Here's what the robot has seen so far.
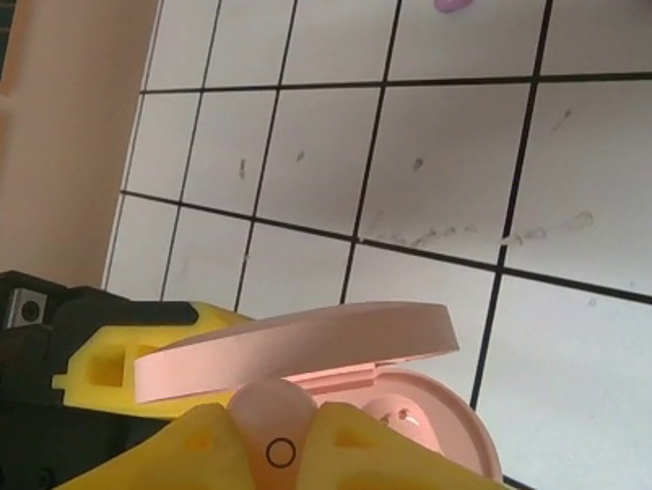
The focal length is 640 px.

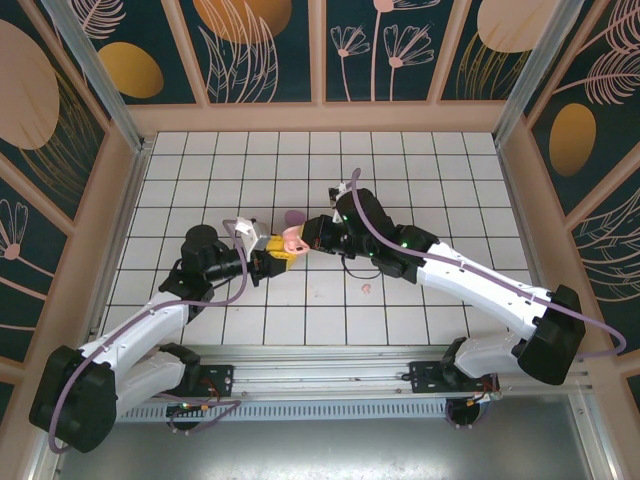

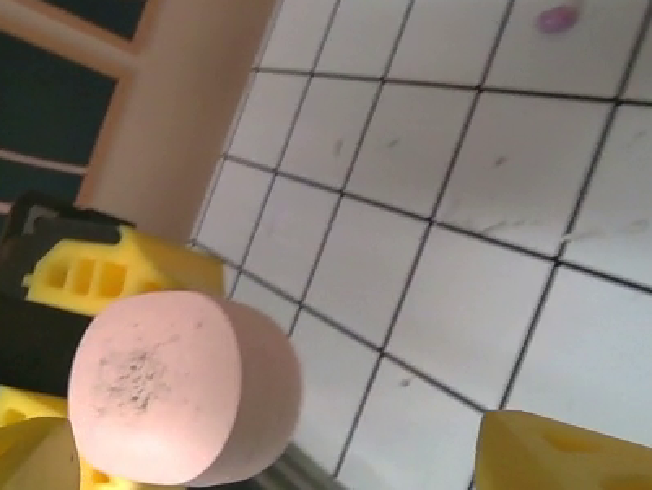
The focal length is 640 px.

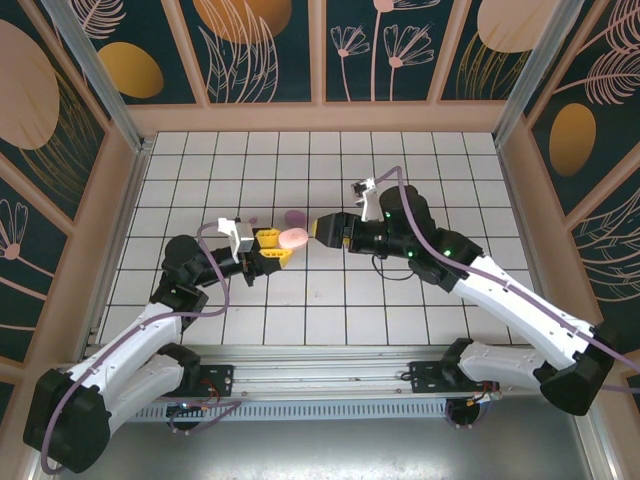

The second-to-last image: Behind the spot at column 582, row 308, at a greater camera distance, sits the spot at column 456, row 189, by 0.082 meters.
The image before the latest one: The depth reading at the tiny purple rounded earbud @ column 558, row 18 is 0.420 meters.
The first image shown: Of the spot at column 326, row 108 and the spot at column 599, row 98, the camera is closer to the spot at column 599, row 98.
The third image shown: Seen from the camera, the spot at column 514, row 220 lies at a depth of 0.420 meters.
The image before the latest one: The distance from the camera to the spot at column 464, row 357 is 0.423 meters.
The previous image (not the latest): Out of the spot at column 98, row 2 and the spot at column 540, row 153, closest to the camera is the spot at column 540, row 153.
